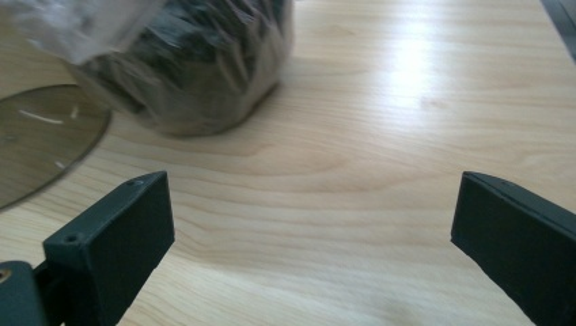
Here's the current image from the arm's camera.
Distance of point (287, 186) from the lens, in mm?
172 mm

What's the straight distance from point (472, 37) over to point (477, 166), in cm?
15.4 cm

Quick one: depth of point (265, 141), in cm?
19.7 cm

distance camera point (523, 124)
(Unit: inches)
7.4 in

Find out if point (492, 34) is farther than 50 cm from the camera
nope

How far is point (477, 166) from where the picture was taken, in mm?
169 mm

